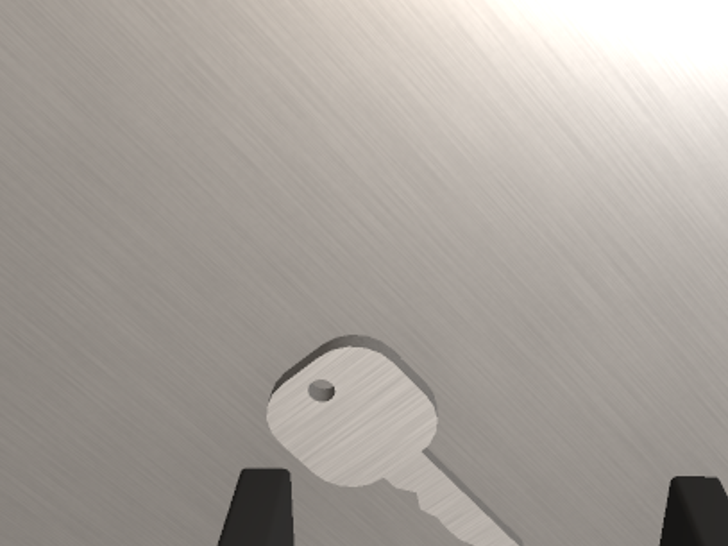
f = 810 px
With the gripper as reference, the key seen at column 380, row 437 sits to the left.
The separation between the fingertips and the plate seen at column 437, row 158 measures 6 centimetres.
